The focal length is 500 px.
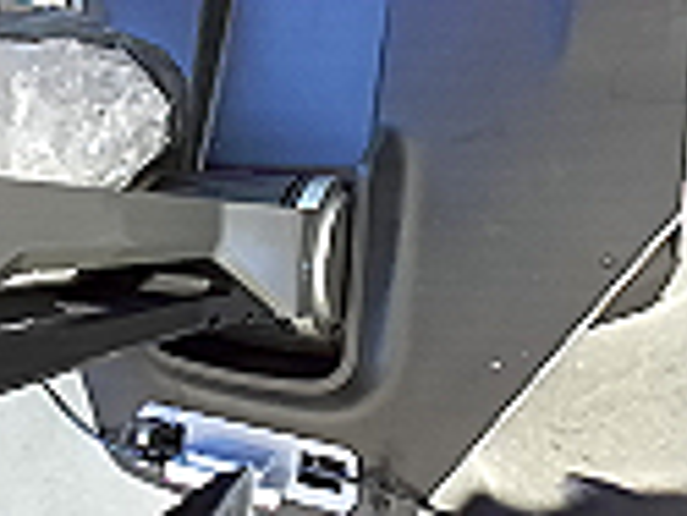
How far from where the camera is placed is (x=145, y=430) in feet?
1.465

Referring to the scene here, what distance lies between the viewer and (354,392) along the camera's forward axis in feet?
1.228

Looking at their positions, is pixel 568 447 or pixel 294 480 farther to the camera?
pixel 568 447

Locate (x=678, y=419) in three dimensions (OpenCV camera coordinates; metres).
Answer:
(0.421, 0.204, 0.627)

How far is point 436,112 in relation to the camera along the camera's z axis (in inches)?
15.12

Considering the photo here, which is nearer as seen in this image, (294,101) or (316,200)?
(316,200)

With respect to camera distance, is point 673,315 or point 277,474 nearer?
point 277,474

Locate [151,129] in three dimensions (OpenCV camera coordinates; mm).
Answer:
(-133, -90, 344)

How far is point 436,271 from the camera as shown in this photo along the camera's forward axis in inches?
14.73

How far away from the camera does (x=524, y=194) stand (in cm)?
36.3

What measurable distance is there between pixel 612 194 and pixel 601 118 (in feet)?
0.182

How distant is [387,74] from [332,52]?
0.057 metres

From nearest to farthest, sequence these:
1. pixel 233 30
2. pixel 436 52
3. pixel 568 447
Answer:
pixel 436 52 < pixel 233 30 < pixel 568 447

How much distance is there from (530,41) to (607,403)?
489 millimetres

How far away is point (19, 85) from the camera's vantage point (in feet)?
0.957

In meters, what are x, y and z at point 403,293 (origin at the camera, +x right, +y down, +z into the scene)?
(0.045, 0.027, 0.371)

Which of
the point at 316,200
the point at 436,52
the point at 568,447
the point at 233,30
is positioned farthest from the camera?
the point at 568,447

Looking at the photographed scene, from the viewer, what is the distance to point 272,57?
44.5 centimetres

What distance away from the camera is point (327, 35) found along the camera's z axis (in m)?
0.424

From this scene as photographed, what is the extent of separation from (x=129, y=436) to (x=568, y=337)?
1.273 ft

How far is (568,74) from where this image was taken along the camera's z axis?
360 mm

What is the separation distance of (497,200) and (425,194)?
52mm

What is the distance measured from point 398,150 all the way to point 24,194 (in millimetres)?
276
